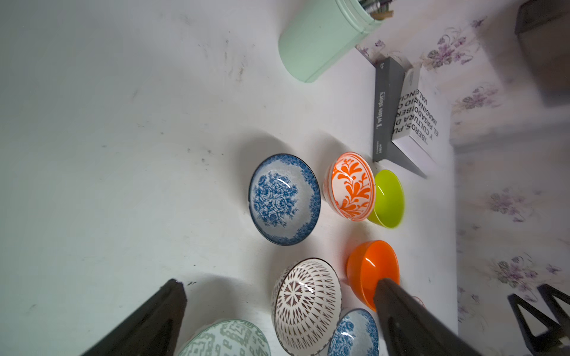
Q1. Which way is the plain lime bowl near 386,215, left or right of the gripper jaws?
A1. right

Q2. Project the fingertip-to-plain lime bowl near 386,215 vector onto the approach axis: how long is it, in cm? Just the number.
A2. 29.0

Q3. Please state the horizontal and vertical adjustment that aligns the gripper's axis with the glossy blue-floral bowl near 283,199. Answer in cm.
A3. 0.4 to the right, 9.2 down

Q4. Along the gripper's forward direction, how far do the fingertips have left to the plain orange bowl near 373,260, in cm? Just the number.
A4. 22.0

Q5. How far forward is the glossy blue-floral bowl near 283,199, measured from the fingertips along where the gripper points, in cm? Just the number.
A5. 21.2

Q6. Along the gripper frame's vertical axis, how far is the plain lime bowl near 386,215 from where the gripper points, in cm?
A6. 18.3 down

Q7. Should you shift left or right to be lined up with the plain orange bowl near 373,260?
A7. right

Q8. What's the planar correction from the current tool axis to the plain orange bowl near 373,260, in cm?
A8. 18.1 to the right, 23.1 down

